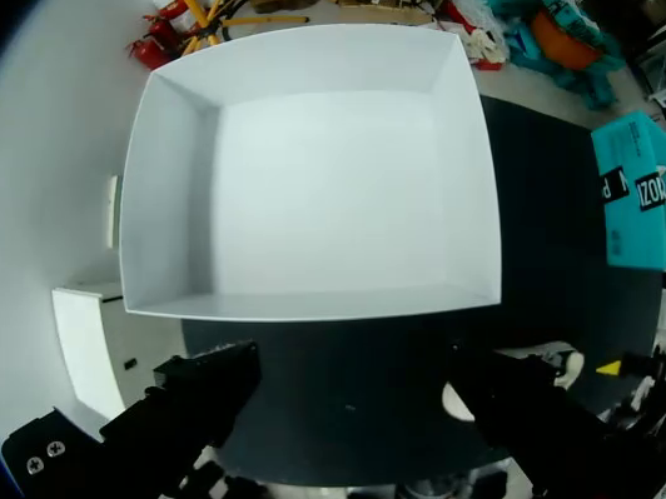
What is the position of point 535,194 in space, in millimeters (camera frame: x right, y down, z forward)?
(319, -90, 325)

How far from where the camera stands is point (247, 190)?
14.00 inches

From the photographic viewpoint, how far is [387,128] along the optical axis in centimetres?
34.2

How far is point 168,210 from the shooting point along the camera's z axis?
1.034ft

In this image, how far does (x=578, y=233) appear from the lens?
317 millimetres

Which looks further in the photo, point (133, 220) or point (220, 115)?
point (220, 115)

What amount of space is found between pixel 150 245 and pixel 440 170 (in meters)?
0.401

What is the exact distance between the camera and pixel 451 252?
0.317 m

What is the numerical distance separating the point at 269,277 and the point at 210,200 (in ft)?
0.477

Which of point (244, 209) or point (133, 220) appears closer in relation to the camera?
point (133, 220)

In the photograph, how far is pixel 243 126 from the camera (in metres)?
0.357

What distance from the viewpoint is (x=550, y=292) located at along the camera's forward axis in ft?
1.055

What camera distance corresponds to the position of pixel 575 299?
0.316m

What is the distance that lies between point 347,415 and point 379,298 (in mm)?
204

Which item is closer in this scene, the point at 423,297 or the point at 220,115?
the point at 423,297

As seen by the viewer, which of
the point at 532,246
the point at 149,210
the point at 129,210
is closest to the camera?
the point at 129,210

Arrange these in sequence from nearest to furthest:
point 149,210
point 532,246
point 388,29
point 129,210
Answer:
point 388,29 → point 129,210 → point 149,210 → point 532,246

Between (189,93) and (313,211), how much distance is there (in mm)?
269

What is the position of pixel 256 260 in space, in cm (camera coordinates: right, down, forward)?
(-10.6, 1.5, 35.4)

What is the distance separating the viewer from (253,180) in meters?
0.355

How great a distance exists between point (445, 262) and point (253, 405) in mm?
363

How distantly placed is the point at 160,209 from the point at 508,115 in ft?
1.803

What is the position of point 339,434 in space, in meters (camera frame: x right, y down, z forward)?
(0.006, 0.291, 0.343)
